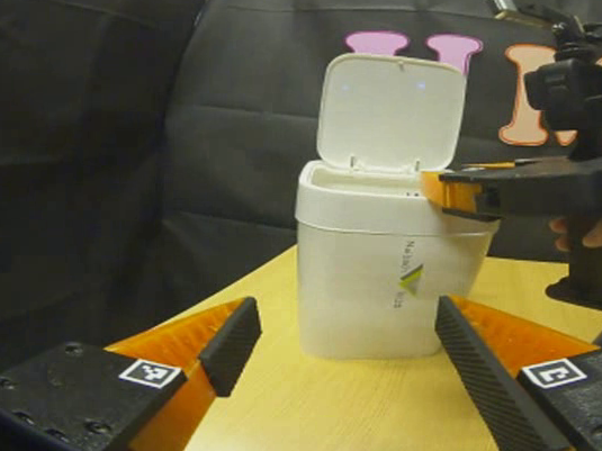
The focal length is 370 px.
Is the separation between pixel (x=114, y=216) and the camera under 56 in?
Yes.
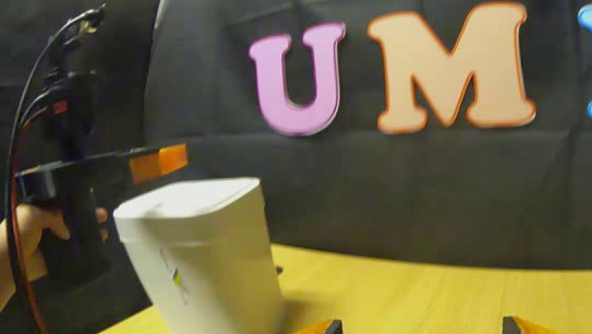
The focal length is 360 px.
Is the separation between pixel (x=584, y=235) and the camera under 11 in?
No.
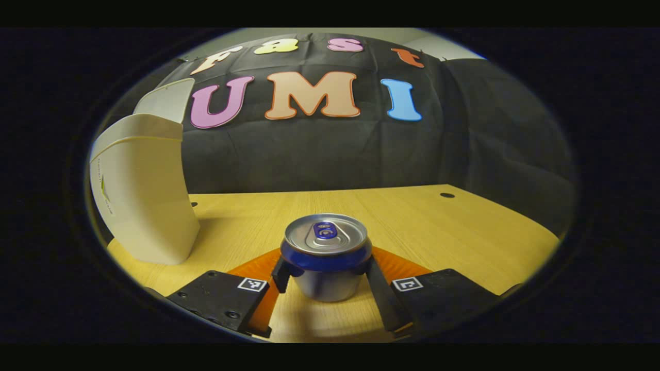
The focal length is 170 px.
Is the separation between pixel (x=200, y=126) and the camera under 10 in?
No.
